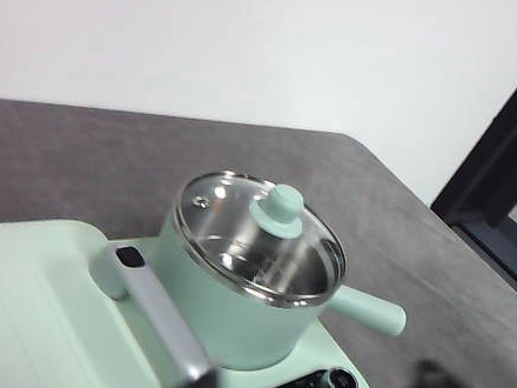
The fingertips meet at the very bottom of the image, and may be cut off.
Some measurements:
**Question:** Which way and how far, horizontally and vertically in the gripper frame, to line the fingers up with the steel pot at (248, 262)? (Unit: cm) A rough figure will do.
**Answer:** It's 6 centimeters left and 8 centimeters down.

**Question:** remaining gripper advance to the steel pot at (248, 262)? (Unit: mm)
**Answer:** The steel pot at (248, 262): 282 millimeters.

